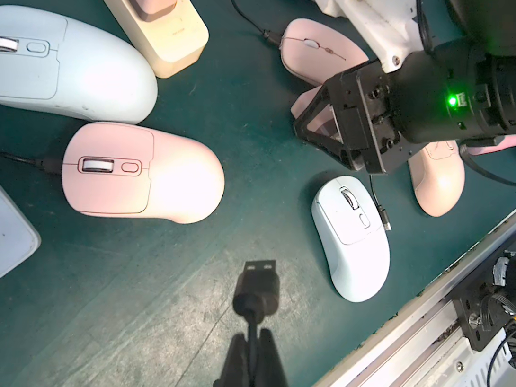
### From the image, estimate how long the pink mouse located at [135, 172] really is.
10.1 centimeters

